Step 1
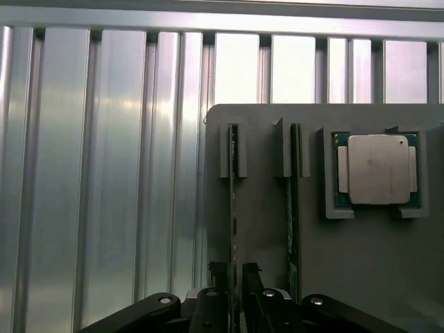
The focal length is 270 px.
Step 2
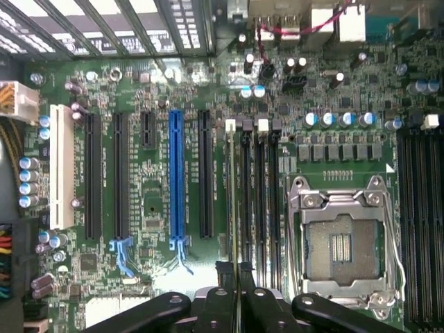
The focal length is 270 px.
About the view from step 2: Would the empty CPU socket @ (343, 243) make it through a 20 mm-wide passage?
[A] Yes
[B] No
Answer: B
